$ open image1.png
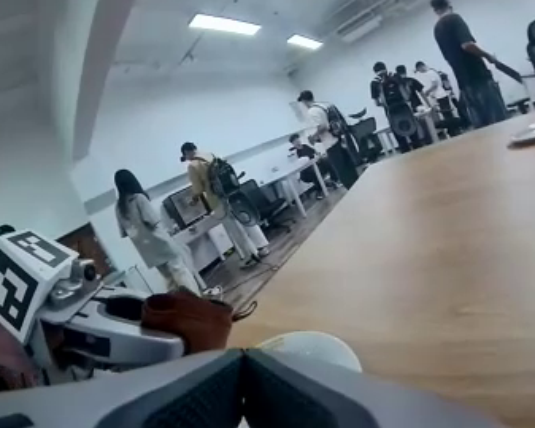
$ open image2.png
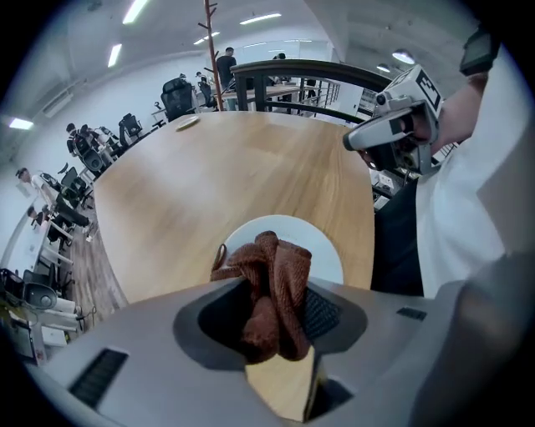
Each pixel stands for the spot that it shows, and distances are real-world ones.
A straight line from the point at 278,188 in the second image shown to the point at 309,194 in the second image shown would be 0.06 metres long.
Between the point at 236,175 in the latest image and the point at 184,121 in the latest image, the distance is 0.65 metres.
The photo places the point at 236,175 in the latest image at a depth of 0.26 metres.
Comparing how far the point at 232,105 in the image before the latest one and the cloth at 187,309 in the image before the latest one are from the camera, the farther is the point at 232,105 in the image before the latest one.
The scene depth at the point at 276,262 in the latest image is 0.09 metres.
